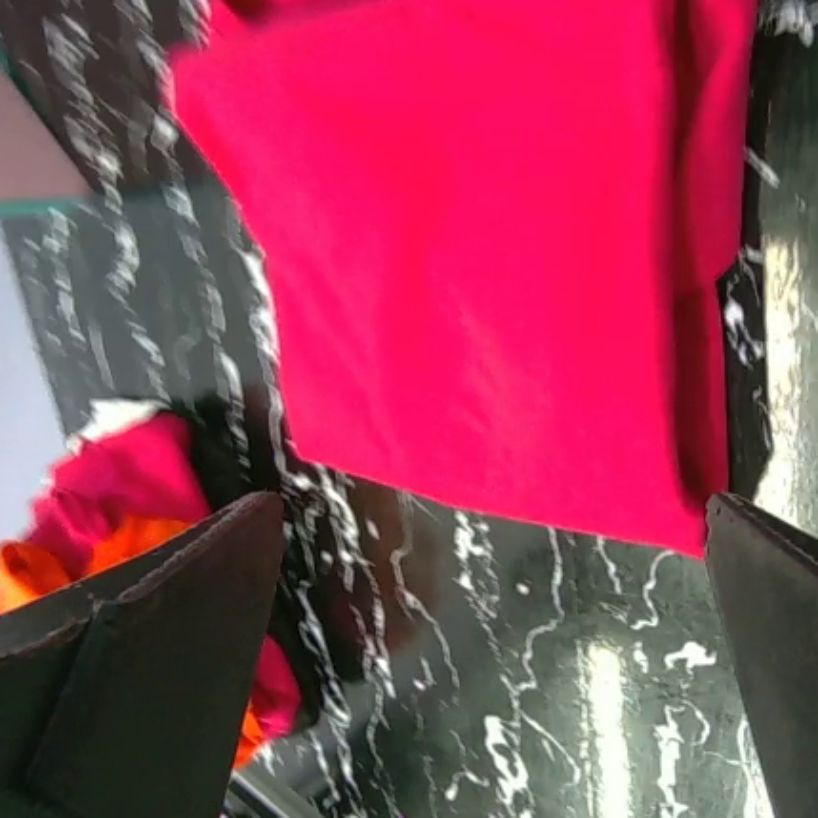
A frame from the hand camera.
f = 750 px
The red cloth at <479, 153> is how far from the camera?
The camera sees the red cloth at <479, 153> at a depth of 23.1 cm.
The red cloth at <479, 153> sideways from the fingers: how far?
For the fingers to line up with the red cloth at <479, 153>, the hand should shift 0.3 cm to the left.
